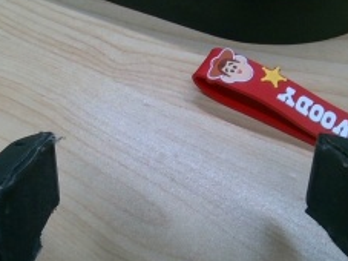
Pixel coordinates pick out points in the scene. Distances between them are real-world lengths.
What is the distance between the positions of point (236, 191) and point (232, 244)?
0.020 metres

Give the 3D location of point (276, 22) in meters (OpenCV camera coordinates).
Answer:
(0.046, -0.048, 0.153)

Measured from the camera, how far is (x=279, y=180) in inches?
4.90

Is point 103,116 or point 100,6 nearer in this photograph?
point 103,116

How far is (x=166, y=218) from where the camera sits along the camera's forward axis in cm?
11.7

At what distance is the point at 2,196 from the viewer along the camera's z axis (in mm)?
63

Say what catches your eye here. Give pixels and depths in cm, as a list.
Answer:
- red strap [322,114]: 13.1 cm

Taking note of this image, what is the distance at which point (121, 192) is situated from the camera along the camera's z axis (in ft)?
0.404

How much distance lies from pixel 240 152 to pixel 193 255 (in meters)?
0.044

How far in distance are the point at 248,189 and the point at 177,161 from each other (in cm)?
2.9

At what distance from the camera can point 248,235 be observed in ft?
0.372

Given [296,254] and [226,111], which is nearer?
[296,254]

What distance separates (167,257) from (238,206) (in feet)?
0.100

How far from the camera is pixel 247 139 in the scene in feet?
0.443

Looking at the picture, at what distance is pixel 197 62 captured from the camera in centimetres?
16.0

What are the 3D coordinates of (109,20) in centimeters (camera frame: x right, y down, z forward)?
(-3.5, -5.9, 17.8)

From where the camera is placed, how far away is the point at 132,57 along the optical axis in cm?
16.3

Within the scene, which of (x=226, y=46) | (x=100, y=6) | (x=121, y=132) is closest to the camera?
(x=121, y=132)
